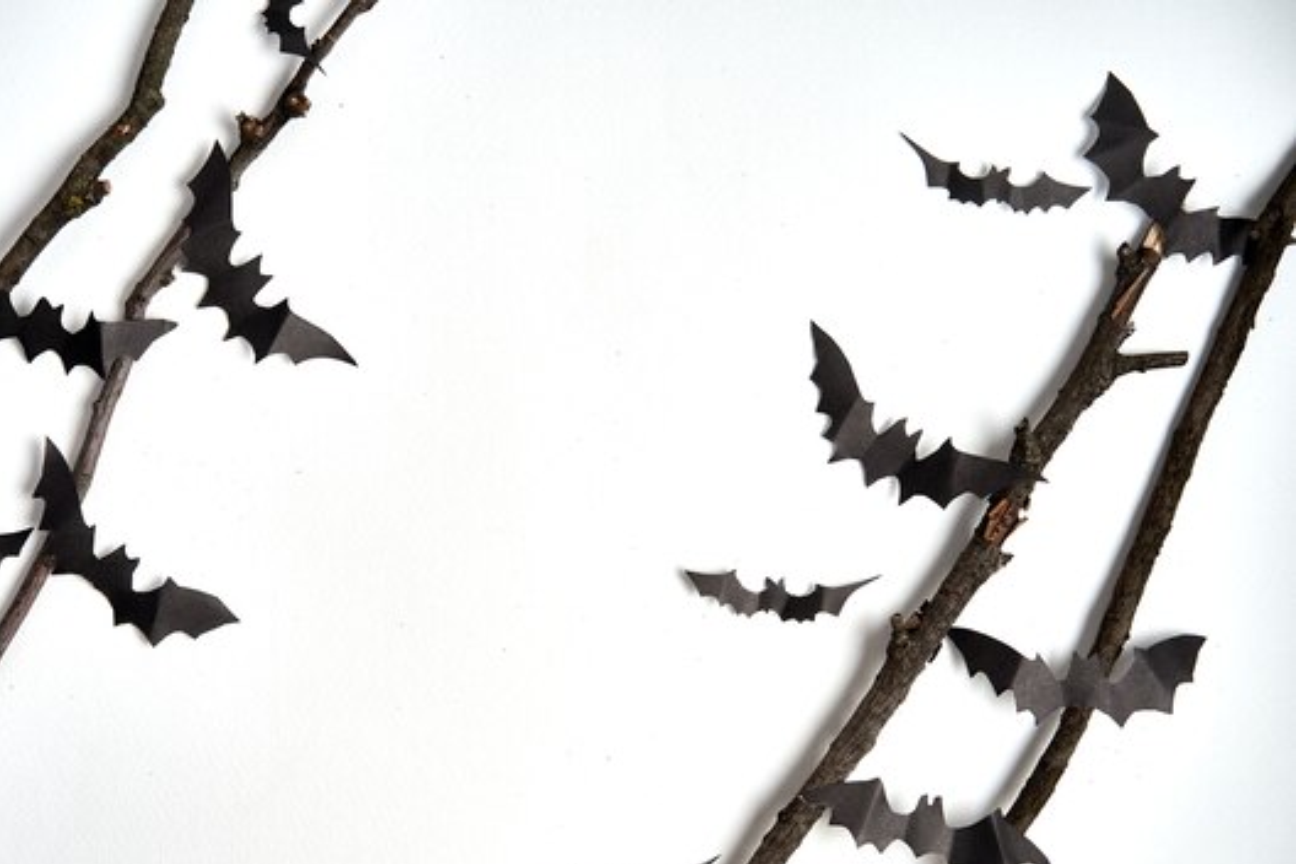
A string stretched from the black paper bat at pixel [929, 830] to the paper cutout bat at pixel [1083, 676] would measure 3.9 inches.
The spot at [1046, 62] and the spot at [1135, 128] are 2.0 inches apart.
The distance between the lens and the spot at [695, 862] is 33.8 inches.
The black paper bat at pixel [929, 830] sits 32.1 inches from the camera.
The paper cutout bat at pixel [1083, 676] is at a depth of 32.4 inches.
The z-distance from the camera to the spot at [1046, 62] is 33.3 inches.
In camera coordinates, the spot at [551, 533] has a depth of 33.1 inches.
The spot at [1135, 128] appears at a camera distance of 32.7 inches.
